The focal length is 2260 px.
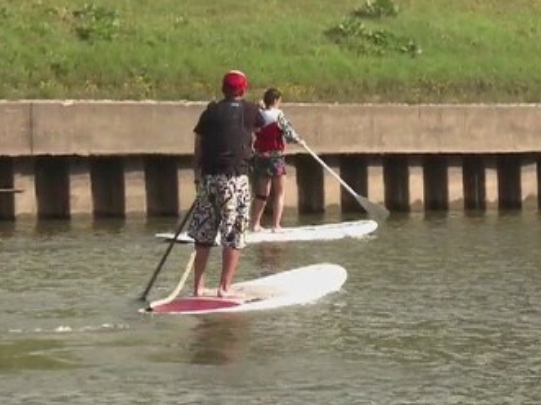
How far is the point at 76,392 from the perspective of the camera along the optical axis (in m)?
14.3

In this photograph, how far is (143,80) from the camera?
31.3 metres

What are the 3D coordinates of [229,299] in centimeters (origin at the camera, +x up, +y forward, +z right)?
(-79, 1834, -33)

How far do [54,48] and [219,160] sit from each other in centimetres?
1385

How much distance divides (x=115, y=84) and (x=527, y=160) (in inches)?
227

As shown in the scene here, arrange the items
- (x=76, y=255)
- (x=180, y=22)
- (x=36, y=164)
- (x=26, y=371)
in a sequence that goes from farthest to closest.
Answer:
(x=180, y=22)
(x=36, y=164)
(x=76, y=255)
(x=26, y=371)

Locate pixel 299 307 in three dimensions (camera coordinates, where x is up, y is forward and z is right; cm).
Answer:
(-87, 1868, 24)

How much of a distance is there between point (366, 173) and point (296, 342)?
1323 cm

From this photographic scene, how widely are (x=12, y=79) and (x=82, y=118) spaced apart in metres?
3.05

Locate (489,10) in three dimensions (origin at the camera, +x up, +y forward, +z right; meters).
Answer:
(3.27, 38.36, 3.73)

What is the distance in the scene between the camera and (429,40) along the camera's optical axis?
35165mm

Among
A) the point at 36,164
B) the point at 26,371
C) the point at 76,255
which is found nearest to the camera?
the point at 26,371

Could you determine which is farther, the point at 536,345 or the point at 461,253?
the point at 461,253

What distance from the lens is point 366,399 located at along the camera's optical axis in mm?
14215

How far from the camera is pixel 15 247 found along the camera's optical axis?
2382cm

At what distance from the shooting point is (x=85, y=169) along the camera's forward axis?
2807 centimetres

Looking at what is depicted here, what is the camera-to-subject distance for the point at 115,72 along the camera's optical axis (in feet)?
103

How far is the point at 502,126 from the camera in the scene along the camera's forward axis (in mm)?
30505

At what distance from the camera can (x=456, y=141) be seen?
30.2 meters

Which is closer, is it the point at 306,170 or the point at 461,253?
the point at 461,253

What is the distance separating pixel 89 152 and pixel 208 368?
41.7 feet

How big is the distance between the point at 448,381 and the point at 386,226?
12405mm

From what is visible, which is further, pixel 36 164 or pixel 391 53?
pixel 391 53
